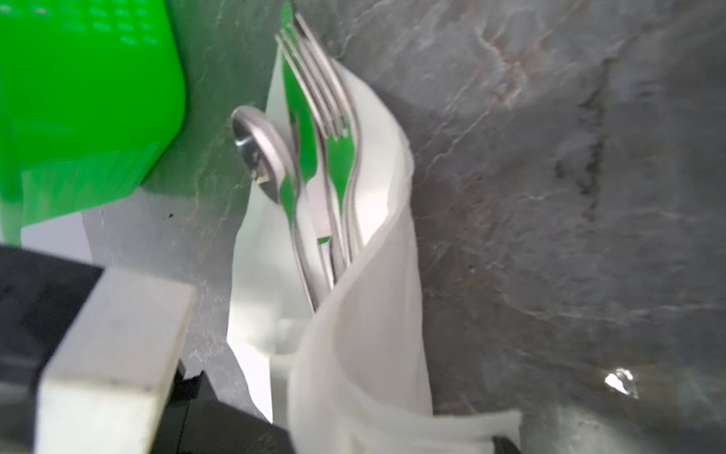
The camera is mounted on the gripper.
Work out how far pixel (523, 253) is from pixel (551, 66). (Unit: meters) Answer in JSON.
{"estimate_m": 0.046}
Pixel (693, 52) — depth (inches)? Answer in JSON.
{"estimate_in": 2.9}
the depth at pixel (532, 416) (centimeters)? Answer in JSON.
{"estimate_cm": 10.9}
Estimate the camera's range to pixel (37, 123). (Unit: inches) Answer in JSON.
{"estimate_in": 7.3}
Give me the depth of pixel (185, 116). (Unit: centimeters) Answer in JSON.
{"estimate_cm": 26.0}
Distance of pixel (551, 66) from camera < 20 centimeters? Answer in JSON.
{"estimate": true}
